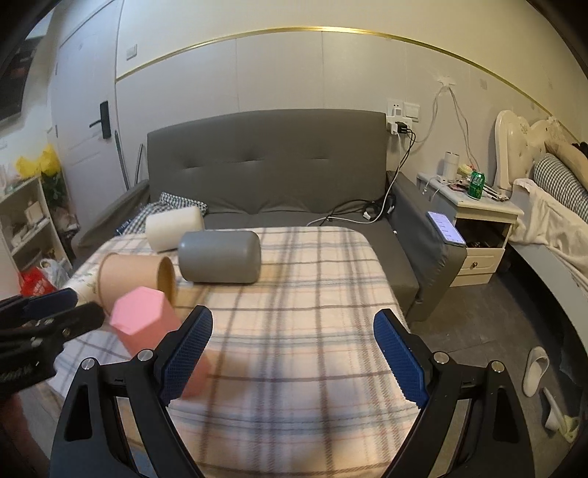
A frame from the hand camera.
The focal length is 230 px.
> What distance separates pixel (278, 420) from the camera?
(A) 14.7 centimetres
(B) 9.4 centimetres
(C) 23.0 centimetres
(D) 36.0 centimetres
A
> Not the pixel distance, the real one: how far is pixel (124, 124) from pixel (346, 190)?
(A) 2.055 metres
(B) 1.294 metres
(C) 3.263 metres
B
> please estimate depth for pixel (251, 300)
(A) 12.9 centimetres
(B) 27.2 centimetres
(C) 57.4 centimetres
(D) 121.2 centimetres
B
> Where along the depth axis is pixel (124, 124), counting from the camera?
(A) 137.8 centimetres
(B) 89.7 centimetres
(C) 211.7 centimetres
B
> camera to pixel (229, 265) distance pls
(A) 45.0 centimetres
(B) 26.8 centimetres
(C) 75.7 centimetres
B
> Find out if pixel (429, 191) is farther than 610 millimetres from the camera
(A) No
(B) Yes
B
